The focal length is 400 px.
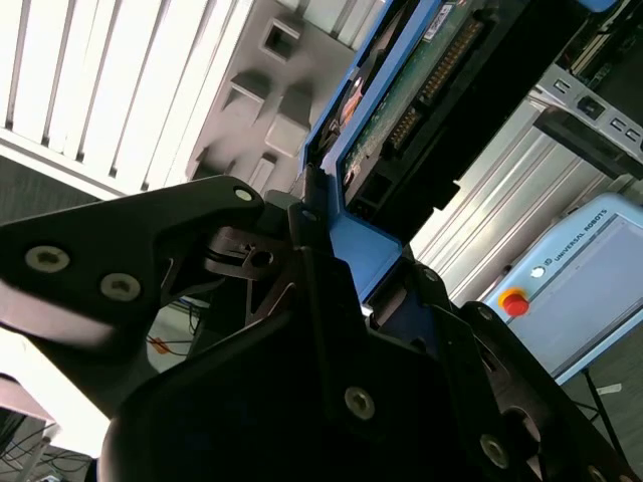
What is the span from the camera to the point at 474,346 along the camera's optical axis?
0.096 m

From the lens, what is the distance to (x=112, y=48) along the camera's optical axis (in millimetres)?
406

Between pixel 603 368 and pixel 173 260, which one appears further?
pixel 603 368

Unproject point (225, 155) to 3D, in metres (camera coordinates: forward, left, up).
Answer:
(0.457, 0.109, 0.096)

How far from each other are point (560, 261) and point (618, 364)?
70.49 inches

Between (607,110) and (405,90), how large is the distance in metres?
0.226

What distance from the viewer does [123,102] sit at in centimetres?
43.5

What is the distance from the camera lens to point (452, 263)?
1.775ft

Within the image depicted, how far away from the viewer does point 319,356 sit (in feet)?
0.236

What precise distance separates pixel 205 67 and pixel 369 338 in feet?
1.346

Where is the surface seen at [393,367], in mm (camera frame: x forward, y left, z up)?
(83, -15, -27)

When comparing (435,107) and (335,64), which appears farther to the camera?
(335,64)

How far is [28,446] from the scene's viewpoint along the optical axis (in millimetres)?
1973

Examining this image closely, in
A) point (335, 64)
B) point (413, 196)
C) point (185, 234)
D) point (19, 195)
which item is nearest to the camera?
point (185, 234)

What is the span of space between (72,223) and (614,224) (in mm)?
559

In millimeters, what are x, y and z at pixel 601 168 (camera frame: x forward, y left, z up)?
(325, -232, 58)

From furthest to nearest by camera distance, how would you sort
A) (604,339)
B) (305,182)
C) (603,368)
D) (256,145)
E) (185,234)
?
1. (603,368)
2. (604,339)
3. (256,145)
4. (305,182)
5. (185,234)

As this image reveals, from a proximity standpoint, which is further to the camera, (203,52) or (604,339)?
(604,339)

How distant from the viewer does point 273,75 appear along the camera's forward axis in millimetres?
413

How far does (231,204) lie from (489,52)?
3.01 inches

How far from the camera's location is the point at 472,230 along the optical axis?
51.4 centimetres

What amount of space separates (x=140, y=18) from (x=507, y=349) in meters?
0.441

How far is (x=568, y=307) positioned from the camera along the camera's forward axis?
1.767ft
